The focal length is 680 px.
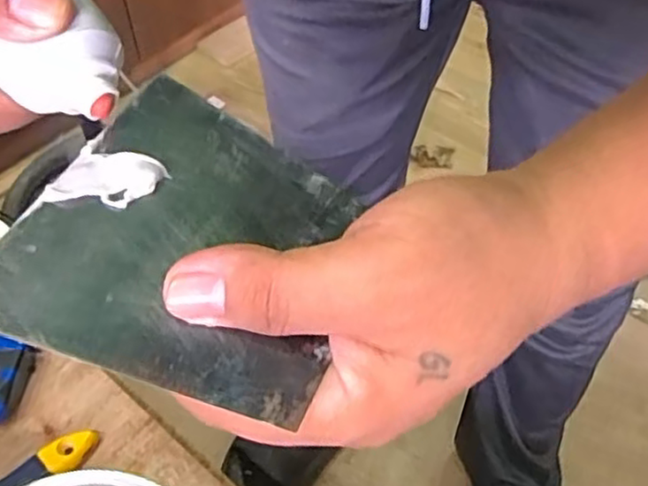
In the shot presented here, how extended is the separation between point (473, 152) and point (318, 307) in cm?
117.1

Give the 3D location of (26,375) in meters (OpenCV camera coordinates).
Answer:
(-0.272, 0.121, 0.614)

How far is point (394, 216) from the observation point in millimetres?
180

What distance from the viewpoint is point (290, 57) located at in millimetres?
530

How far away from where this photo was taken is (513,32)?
1.559ft

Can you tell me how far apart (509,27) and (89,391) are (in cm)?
46.3

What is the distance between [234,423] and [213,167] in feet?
0.278

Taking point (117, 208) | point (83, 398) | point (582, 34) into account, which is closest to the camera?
point (117, 208)

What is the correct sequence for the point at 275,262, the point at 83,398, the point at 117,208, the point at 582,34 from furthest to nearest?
the point at 83,398, the point at 582,34, the point at 117,208, the point at 275,262

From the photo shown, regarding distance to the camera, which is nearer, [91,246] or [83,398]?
[91,246]

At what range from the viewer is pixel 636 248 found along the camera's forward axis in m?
0.199

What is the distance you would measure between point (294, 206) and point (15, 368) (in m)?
0.471

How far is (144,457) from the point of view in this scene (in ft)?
1.864

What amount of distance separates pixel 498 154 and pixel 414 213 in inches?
16.25

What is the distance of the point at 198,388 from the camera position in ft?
0.597

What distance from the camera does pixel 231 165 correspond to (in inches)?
8.94

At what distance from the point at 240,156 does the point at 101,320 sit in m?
0.074

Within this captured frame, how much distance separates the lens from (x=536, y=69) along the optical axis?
0.467 metres

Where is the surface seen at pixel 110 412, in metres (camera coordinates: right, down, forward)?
(-0.188, 0.150, 0.597)

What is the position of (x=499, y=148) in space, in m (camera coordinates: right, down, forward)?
(0.141, -0.076, 0.560)

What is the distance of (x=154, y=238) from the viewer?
8.07 inches

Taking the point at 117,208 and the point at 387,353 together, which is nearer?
the point at 387,353

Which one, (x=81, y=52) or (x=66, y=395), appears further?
(x=66, y=395)
